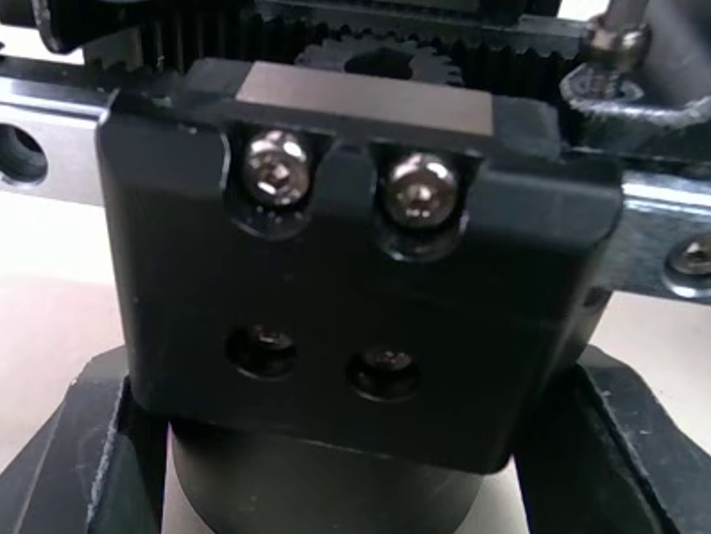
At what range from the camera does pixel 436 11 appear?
0.080 m

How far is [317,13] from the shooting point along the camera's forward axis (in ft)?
0.257

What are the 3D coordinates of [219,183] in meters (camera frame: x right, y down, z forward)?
(-0.010, -0.006, 0.052)

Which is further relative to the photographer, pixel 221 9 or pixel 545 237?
pixel 221 9

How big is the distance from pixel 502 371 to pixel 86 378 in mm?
43

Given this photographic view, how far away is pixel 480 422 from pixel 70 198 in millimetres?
42

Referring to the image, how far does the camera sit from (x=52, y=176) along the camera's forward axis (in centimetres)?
6.3

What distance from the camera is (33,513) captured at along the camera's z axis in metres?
0.057

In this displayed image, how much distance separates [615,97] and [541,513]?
45 millimetres

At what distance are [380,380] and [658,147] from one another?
0.100 feet

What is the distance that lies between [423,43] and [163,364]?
42 mm

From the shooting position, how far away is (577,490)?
7.2cm

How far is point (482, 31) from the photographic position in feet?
0.255

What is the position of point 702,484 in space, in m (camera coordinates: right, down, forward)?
(0.030, 0.019, 0.064)

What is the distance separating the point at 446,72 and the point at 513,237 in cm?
2.1

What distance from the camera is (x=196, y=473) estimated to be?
0.082 meters

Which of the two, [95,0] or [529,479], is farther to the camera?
[529,479]

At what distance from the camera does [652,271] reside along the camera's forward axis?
6.3 centimetres

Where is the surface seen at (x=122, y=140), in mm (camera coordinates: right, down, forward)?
(-17, -9, 52)

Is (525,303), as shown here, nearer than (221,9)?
Yes

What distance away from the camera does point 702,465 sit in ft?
0.217
